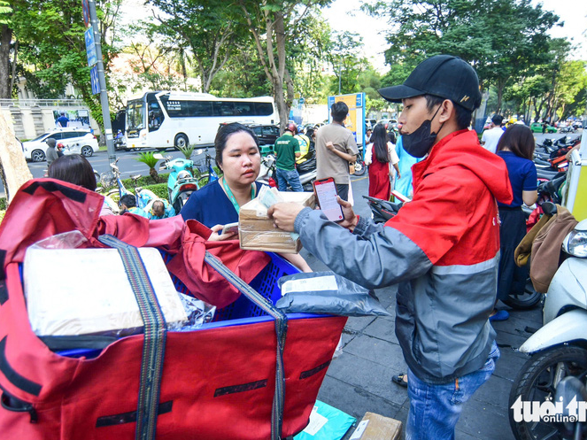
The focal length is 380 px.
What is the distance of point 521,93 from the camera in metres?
42.6

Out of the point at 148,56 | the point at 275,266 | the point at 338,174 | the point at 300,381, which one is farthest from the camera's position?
the point at 148,56

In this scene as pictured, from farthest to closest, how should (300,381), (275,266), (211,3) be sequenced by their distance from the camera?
(211,3)
(275,266)
(300,381)

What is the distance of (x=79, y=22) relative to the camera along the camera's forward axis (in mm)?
19157

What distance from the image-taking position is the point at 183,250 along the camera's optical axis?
147 centimetres

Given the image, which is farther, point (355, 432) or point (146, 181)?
point (146, 181)

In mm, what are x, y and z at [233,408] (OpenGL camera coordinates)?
(-175, -549, -1105)

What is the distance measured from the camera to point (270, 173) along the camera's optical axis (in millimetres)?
10462

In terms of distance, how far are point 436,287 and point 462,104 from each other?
0.67 m

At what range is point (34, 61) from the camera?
80.8 feet

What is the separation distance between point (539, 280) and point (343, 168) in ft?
11.5

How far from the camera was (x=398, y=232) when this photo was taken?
1188 millimetres

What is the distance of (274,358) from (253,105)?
89.0 feet

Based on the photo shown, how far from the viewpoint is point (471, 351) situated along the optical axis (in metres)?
1.41

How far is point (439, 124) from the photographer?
1407mm

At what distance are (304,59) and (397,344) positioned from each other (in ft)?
97.1

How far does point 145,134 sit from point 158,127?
0.85m

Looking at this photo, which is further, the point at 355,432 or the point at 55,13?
the point at 55,13

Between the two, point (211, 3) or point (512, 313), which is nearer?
point (512, 313)

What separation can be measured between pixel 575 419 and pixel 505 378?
2.81 feet

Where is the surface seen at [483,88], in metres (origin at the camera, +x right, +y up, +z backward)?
(10.66, 7.38, -21.08)

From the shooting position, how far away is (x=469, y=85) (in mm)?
1370

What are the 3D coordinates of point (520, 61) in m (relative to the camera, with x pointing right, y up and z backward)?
(12.25, 8.56, -20.33)
